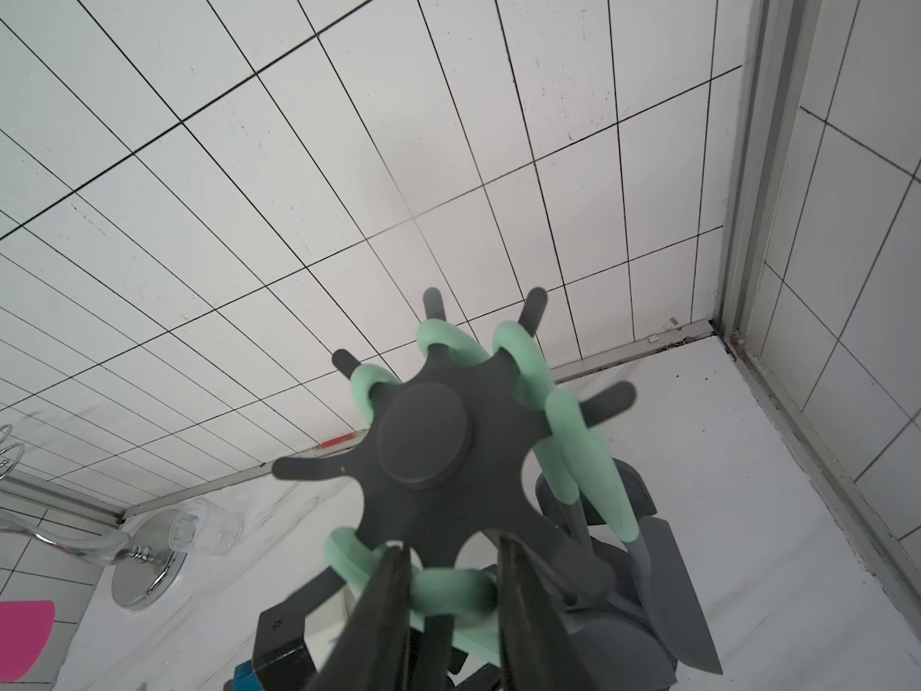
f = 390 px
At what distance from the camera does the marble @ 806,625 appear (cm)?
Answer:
Looks like 33.2 cm.
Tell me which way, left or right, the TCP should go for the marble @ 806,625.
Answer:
Looks like right.
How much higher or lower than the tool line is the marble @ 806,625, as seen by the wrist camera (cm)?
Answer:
Roughly 26.2 cm down.
